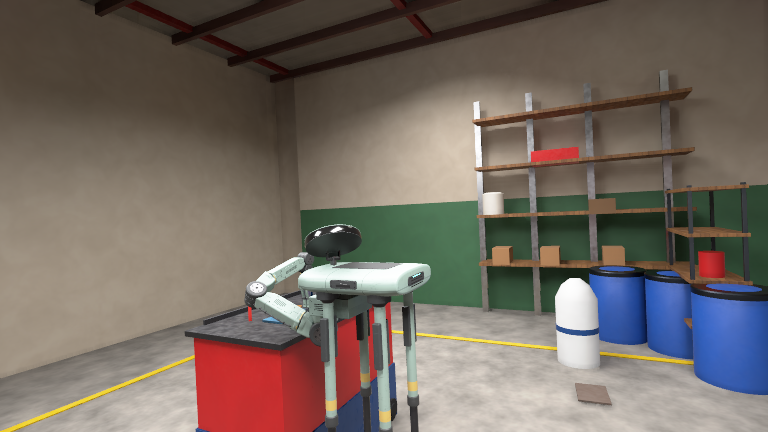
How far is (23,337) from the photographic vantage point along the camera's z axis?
4.123 metres

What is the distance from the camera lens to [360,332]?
1.793 metres

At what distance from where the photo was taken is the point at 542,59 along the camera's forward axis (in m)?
5.378

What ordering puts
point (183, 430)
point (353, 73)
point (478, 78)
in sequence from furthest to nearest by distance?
point (353, 73)
point (478, 78)
point (183, 430)

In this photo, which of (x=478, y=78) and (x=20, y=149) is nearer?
(x=20, y=149)

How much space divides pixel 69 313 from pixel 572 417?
5.230 metres

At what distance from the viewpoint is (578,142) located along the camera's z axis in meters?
5.210

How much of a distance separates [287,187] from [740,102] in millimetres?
6759

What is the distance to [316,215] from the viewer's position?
715.6cm

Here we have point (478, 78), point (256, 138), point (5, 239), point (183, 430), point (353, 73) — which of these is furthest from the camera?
point (256, 138)

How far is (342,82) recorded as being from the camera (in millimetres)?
6824

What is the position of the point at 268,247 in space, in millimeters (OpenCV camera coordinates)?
(-2172, 592, 7383)

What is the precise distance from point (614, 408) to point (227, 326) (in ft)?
8.933

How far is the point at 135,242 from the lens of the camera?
5.192 m

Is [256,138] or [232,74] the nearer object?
[232,74]

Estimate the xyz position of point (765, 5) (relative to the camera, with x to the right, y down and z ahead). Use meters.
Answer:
(4.219, -2.328, 4.343)

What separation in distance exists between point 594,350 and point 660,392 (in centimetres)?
57.8

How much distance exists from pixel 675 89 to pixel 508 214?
2249 mm

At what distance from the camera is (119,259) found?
5.005m

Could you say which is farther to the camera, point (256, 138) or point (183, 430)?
point (256, 138)

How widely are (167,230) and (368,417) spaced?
4882mm

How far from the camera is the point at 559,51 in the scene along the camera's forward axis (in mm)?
5280

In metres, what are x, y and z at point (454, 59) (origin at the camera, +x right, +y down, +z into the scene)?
(1.064, -2.362, 5.926)
